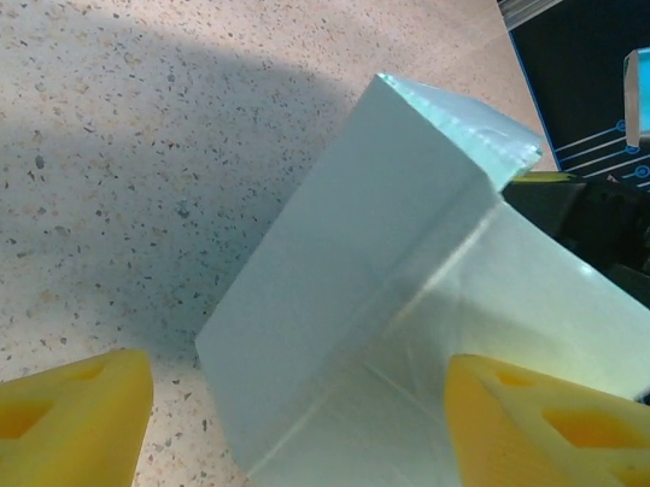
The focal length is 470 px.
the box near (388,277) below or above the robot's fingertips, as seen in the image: Above.
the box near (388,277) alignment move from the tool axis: Right 19 mm, up 14 mm.
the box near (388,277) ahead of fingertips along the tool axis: 14 mm.
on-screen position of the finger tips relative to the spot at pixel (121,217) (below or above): Below.
